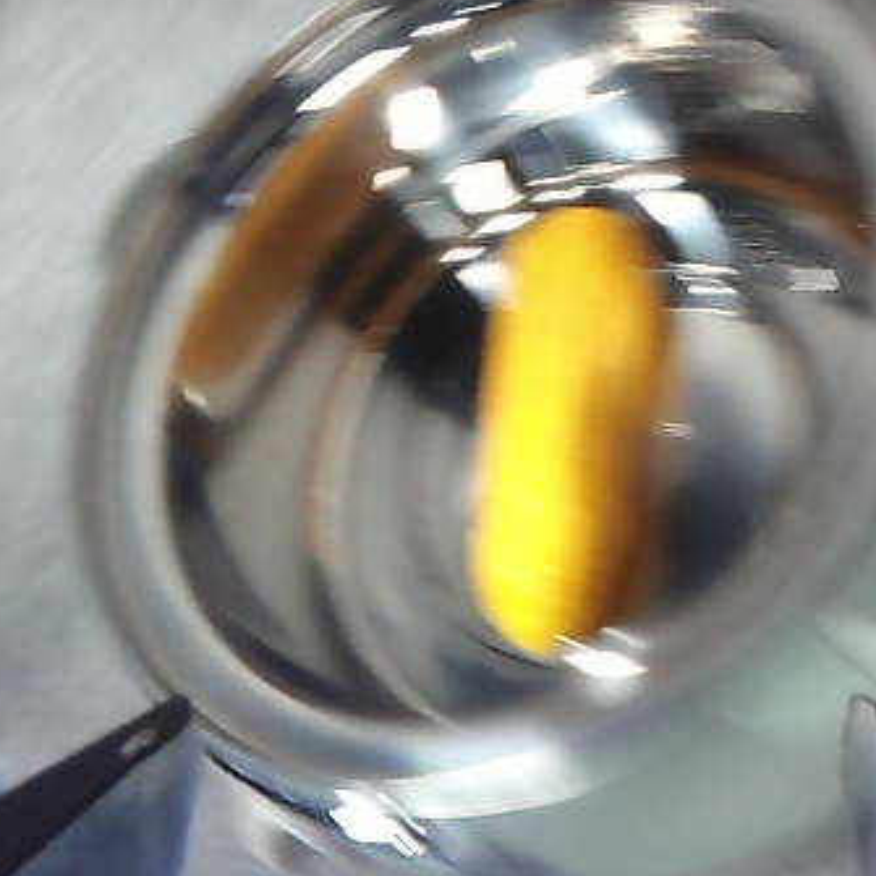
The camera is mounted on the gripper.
Along the approach direction, how far is the steamer at pixel [160, 398] past the fingertips, in cm? -> 19.7 cm
How far to the left or right of where the gripper is pointing is the yellow-orange corn at pixel [571, 424], in cm? -> 1.3 cm right
What side-to-side motion aligns the claw with the steamer at pixel [160, 398], in cm? -> 9.9 cm left
